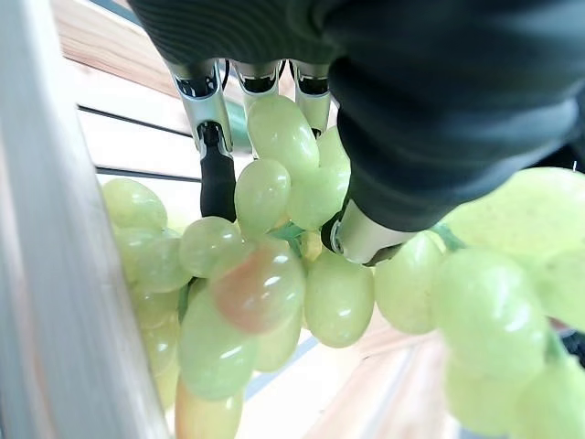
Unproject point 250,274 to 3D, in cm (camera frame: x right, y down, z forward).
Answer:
(-1.9, 1.5, 11.2)

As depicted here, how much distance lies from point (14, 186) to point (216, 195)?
0.068m

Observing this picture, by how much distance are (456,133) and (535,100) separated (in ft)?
0.037

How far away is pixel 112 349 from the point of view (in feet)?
0.301

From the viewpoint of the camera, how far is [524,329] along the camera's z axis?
0.099 metres

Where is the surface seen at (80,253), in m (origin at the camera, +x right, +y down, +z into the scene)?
(-0.073, 0.006, 0.096)

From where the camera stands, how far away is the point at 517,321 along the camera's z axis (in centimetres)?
9.9

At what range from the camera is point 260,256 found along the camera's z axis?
114 millimetres

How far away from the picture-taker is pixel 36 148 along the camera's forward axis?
0.323ft

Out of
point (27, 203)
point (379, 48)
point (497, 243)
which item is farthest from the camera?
point (497, 243)

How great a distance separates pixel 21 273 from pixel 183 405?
0.080 m

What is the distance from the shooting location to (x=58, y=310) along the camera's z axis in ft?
0.299

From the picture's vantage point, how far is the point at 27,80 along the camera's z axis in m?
0.101

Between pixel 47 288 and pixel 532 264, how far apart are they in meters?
0.176

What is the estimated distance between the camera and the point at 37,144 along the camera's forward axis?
0.323 feet

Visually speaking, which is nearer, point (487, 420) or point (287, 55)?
point (287, 55)

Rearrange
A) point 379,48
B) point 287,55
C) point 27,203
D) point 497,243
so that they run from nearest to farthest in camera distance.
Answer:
point 379,48 → point 287,55 → point 27,203 → point 497,243

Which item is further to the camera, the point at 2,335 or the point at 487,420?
the point at 487,420

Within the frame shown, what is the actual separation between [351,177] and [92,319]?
92mm

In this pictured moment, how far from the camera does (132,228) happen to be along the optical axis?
0.447ft

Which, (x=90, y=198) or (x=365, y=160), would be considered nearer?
(x=365, y=160)

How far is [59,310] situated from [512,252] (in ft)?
0.554

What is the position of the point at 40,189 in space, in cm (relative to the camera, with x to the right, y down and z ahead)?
(-8.7, -1.6, 9.7)
